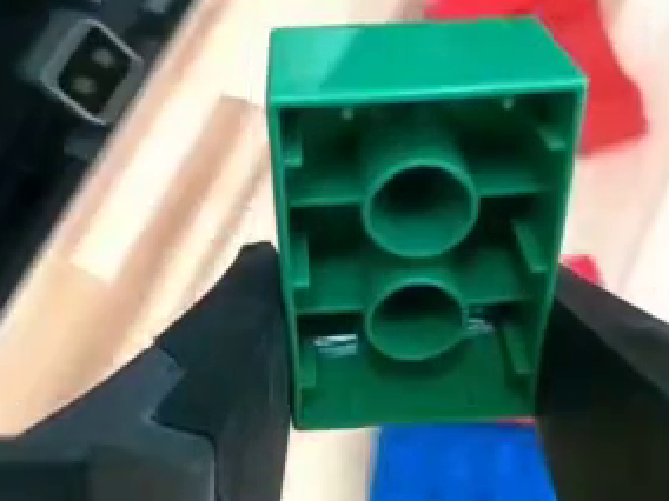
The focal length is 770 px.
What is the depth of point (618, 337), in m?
0.08
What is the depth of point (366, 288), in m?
0.09
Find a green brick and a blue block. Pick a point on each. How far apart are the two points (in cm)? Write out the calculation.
Green brick: at (418, 210), depth ≈ 8.8 cm
Blue block: at (460, 471), depth ≈ 24.4 cm
Offset across the image ≈ 9.9 cm
Depth offset = 24.4 - 8.8 = 15.6 cm
Total distance = √(offset across the image² + depth offset²) = √(9.9² + 15.6²) = 18.5 cm
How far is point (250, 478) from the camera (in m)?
0.07
